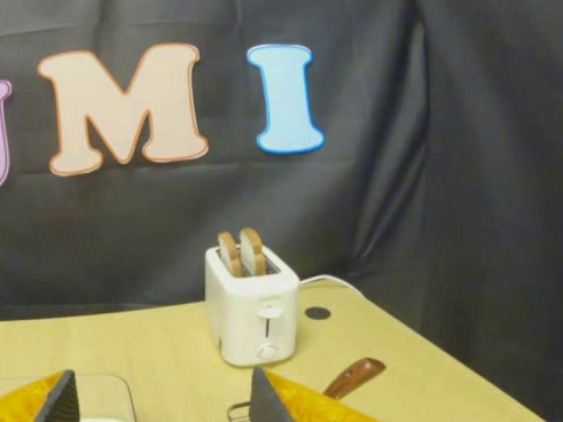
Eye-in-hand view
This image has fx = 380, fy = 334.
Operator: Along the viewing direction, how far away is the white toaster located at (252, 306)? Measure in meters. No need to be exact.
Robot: About 0.52 meters.
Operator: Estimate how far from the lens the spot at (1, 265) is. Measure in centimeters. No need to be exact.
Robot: About 64 centimeters.
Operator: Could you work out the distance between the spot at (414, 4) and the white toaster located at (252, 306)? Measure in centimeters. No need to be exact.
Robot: About 113 centimeters.
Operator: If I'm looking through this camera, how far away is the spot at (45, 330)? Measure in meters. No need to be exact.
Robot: About 0.56 meters.
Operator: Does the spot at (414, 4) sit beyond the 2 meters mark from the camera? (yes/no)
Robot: No.
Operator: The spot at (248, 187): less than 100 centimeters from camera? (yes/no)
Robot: Yes.
